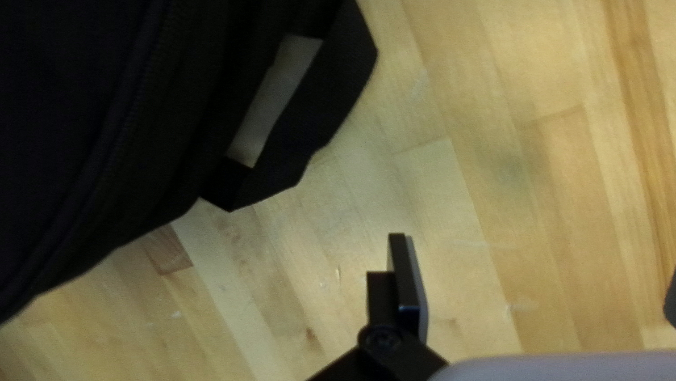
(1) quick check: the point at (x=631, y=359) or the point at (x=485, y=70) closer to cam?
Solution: That would be the point at (x=631, y=359).
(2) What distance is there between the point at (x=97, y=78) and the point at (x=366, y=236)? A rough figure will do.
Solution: About 15 centimetres, straight-line.
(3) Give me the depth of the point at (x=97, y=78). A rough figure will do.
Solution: 14 centimetres from the camera.
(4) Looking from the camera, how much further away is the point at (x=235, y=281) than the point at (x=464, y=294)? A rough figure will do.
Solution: My estimate is 4 centimetres.
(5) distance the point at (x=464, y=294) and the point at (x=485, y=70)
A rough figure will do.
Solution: 11 centimetres
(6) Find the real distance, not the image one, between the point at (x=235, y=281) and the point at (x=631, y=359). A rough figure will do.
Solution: Straight line: 23 centimetres.
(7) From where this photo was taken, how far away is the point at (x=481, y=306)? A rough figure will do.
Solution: Roughly 24 centimetres from the viewpoint.
